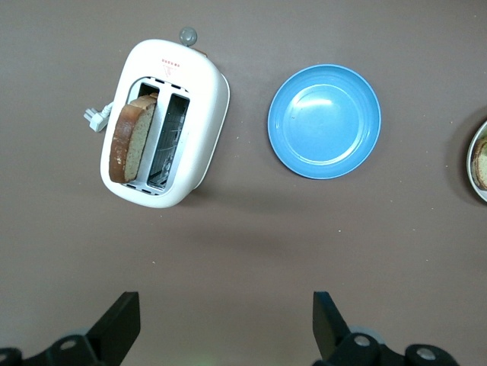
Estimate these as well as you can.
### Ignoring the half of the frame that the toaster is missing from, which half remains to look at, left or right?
Left.

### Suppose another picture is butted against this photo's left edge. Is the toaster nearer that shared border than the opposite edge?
Yes.

